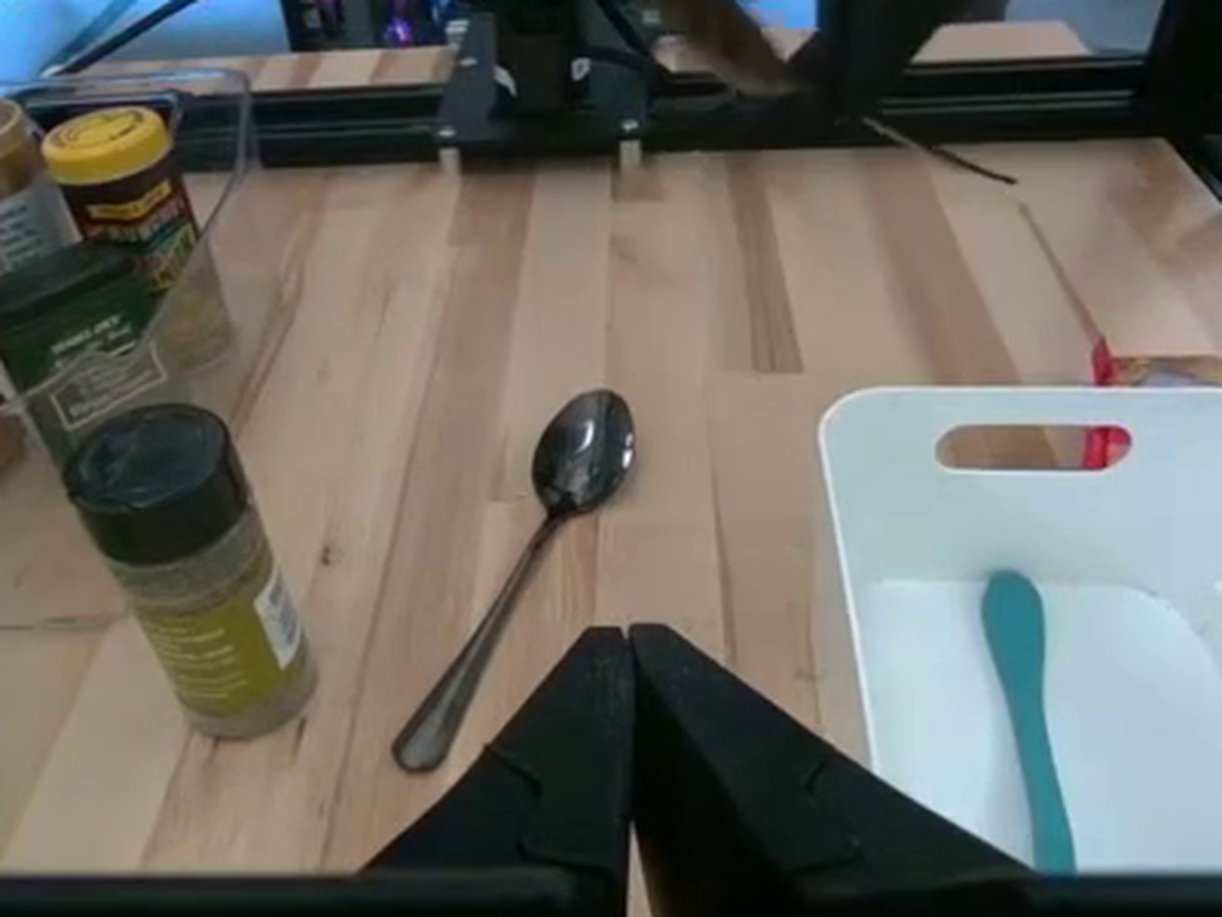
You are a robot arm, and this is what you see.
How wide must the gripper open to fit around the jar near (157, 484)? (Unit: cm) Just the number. 4.0
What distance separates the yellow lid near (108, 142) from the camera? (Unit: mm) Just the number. 391
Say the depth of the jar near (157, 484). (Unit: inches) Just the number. 10.2
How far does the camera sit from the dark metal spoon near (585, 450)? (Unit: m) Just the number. 0.383
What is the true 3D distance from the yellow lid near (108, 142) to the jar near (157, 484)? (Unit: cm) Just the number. 20.4
